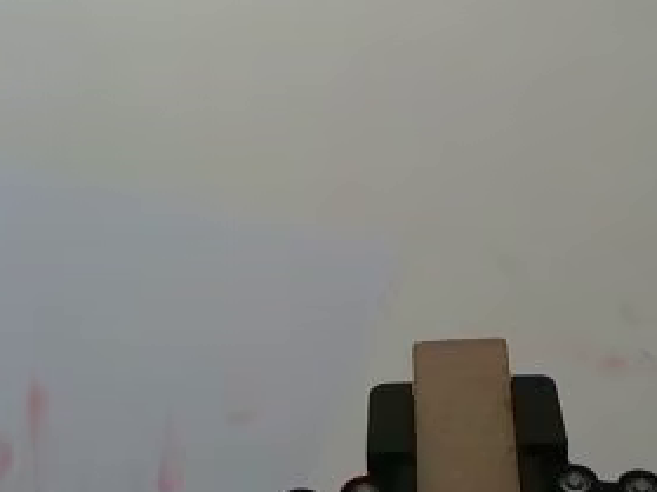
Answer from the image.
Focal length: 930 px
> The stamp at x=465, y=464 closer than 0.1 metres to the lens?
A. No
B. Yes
A. No
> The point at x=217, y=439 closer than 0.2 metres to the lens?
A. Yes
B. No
B. No
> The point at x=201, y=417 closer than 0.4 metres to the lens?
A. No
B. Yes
B. Yes
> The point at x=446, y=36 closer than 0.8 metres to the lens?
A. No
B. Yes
B. Yes
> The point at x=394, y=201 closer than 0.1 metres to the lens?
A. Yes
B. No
B. No
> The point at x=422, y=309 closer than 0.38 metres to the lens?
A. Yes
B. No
A. Yes
